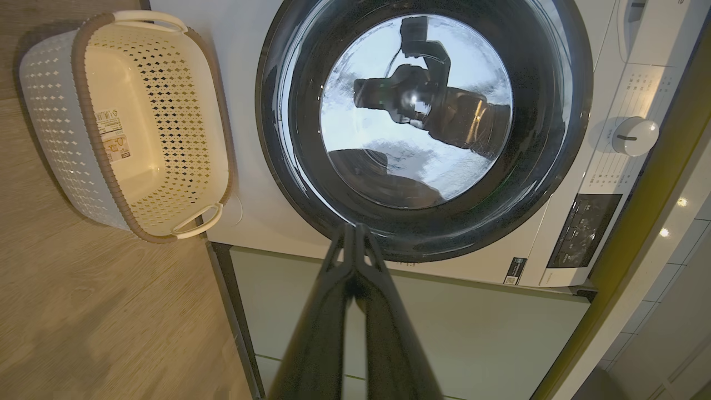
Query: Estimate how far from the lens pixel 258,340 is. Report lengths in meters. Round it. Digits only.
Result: 0.78
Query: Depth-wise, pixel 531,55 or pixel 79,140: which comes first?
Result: pixel 79,140
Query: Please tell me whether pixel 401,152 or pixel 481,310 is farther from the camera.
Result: pixel 481,310
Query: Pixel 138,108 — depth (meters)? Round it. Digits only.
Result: 0.47
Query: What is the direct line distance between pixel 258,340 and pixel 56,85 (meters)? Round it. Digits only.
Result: 0.74
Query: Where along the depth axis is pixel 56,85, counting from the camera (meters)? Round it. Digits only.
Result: 0.28
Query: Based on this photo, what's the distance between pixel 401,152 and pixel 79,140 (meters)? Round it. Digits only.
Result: 0.43
